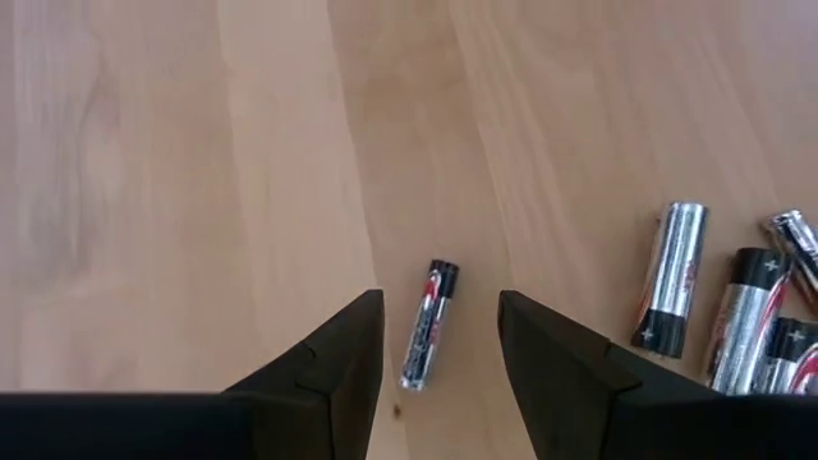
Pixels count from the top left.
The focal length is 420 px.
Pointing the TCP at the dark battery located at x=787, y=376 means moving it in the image down.
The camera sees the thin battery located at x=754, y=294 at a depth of twelve centimetres.
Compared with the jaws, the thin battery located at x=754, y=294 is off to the right.
